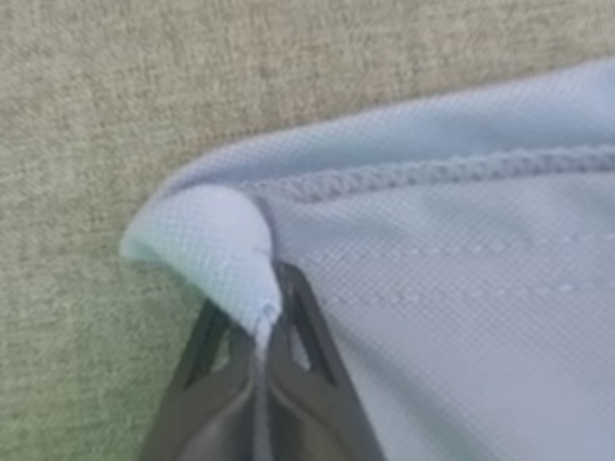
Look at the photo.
### Quick one: depth of point column 122, row 318? [cm] Answer in a sentence.
Point column 122, row 318 sits about 9.9 cm away.

### I'd like the distance from the camera to point column 96, row 290. [cm] Tell me briefly.
Around 9.9 cm.

### the depth at point column 84, row 421? [cm] Answer in a sentence.
The depth is 9.6 cm.

### For this image, determine the depth of point column 488, row 344. [cm] Answer in a sentence.
It's about 10.7 cm away.

### camera to point column 569, row 290 distance pls
[cm] Tell me briefly.
Depth: 11.2 cm.

### Tell me the distance from the camera to point column 109, row 380. [cm] Tell me briefly.
Roughly 9.7 cm.

### Find the depth of point column 467, row 100. [cm] Answer in a sentence.
That's 10.6 cm.

### In the actual world, point column 84, row 421 is how far from point column 467, row 100? [cm] Answer in a sentence.
My estimate is 7.7 cm.

